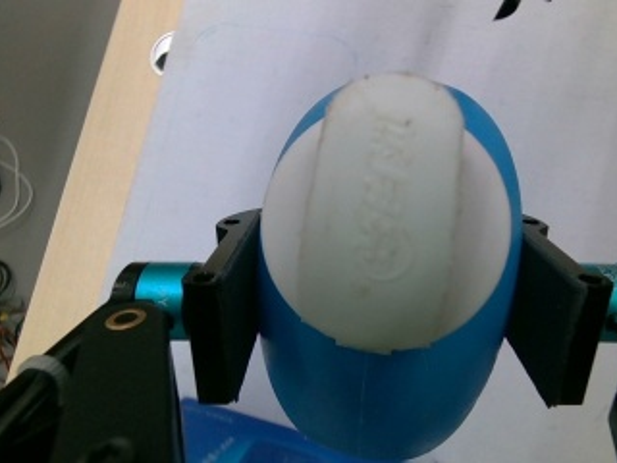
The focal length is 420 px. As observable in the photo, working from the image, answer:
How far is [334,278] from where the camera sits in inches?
2.74

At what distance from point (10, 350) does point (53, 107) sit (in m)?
0.70

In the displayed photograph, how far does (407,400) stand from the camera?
0.273 feet

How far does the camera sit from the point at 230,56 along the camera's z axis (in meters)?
0.44

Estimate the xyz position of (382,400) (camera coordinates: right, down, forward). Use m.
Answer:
(0.015, 0.034, 0.084)

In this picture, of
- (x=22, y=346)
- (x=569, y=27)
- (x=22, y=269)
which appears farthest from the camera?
(x=22, y=269)

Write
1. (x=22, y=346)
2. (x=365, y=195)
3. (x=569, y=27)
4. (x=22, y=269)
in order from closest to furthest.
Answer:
1. (x=365, y=195)
2. (x=569, y=27)
3. (x=22, y=346)
4. (x=22, y=269)

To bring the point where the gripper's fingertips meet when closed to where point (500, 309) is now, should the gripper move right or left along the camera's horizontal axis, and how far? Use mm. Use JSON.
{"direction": "right", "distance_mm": 21}

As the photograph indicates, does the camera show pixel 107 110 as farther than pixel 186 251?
Yes

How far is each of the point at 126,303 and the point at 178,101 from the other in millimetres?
413

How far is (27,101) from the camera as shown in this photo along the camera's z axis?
1.30m

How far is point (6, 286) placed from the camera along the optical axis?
1.24 meters

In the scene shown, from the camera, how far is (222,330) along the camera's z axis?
0.261 ft

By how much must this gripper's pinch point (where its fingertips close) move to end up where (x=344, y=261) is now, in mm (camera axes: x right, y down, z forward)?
(-12, -3, -44)

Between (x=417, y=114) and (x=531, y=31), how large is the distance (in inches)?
16.29

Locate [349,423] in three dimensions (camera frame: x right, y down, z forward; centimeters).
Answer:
(0.9, 4.1, 8.9)

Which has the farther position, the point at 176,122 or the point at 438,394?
the point at 176,122

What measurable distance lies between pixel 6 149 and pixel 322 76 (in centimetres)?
125.9

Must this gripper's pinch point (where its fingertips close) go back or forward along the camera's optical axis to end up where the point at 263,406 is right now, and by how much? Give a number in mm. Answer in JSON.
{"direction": "forward", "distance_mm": 279}

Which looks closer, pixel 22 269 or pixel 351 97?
pixel 351 97

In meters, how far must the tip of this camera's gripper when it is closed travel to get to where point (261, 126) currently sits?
0.34

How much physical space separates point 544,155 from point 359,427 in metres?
0.37

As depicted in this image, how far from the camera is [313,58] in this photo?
0.42 meters

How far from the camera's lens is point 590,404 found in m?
0.34

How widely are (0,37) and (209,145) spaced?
1339 millimetres

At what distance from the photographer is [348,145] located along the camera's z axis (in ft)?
0.22

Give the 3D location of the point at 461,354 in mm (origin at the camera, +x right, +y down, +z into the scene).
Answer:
(30, 24, 80)
